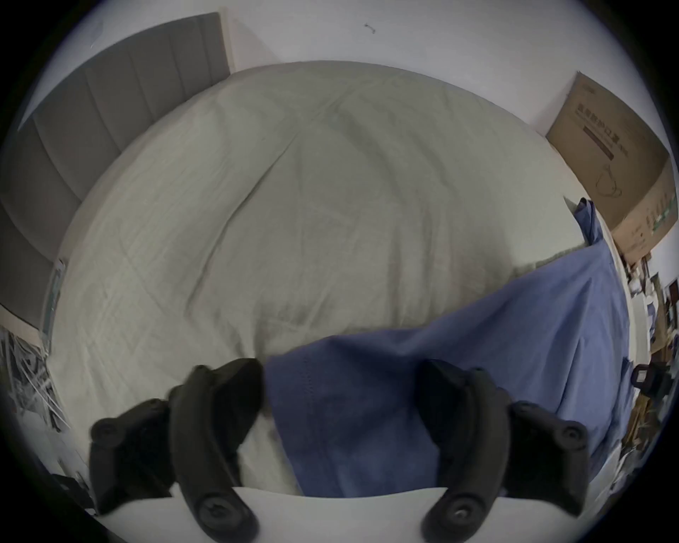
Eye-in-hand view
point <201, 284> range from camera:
10.9cm.
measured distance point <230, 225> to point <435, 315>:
14.7cm.
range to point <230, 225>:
12.8cm.
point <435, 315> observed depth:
10.6cm.
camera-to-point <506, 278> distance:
11.8cm.
